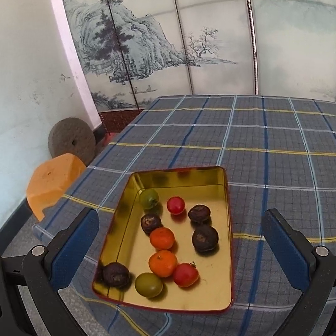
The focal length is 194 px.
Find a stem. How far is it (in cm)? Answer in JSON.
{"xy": [193, 264], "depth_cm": 22.3}
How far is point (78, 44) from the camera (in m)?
1.31
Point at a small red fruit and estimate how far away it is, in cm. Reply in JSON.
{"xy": [175, 205], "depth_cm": 30.8}
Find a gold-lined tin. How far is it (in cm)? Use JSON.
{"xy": [128, 191], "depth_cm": 33.4}
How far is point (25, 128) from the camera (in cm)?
113.3
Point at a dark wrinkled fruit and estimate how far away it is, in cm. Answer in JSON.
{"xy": [199, 214], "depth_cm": 28.6}
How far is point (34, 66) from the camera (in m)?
1.11
